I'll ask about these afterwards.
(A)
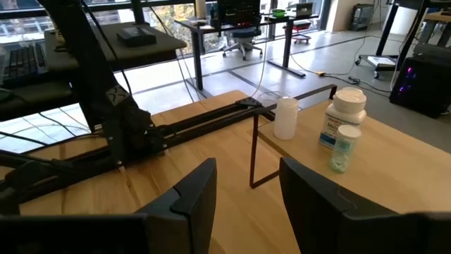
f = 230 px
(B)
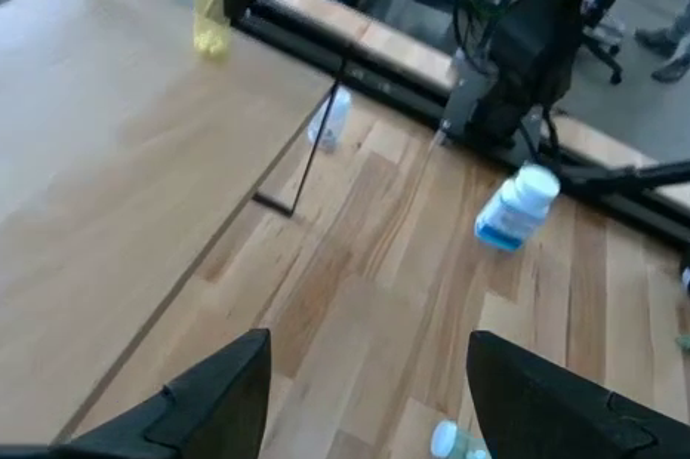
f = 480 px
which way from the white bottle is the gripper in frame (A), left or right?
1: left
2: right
1

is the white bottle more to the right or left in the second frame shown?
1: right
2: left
1

